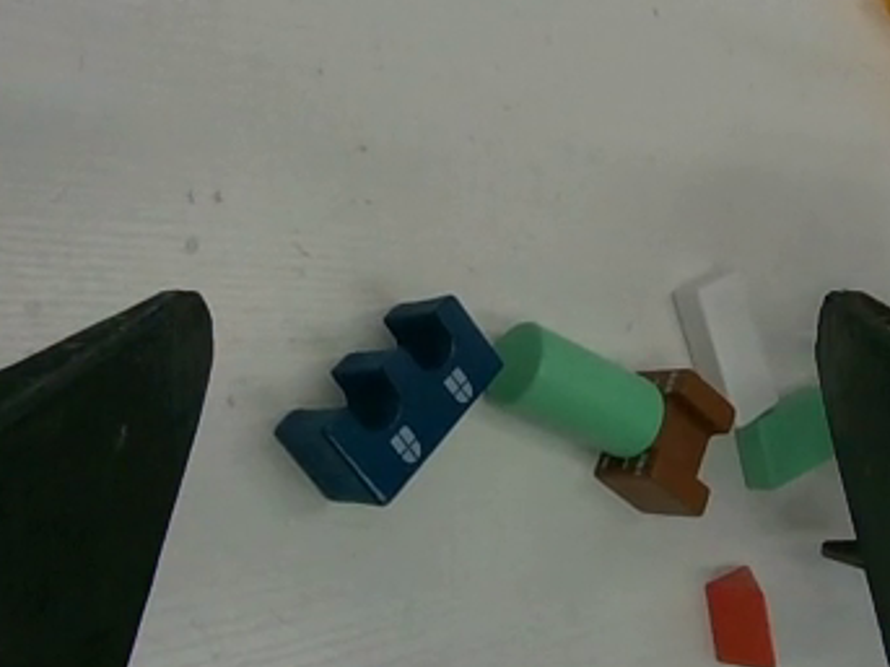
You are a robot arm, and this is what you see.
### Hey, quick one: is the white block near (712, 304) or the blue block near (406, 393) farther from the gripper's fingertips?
the white block

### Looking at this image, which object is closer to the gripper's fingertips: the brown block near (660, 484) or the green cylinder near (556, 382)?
the green cylinder

